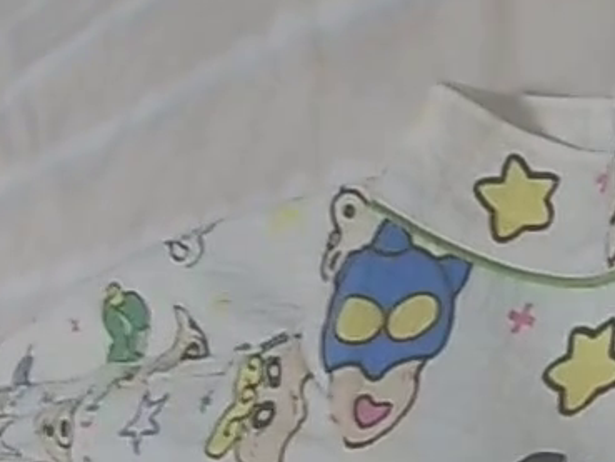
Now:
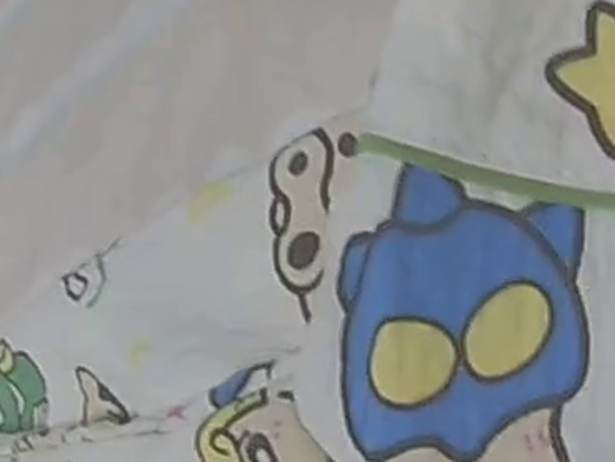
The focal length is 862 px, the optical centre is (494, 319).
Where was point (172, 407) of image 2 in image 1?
[238, 344]
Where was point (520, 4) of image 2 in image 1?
[468, 148]
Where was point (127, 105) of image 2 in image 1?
[231, 117]
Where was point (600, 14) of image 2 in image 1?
[513, 161]
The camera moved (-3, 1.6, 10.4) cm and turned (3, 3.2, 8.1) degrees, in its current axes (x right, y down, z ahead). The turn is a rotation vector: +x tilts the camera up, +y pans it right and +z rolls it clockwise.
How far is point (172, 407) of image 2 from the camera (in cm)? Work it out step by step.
Same point in image 1: (238, 344)
Lens distortion: too large to triangulate
Depth by eye ≈ 18.9 cm
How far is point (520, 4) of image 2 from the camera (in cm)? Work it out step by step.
Same point in image 1: (468, 148)
Lens distortion: too large to triangulate
Depth by eye ≈ 13.0 cm
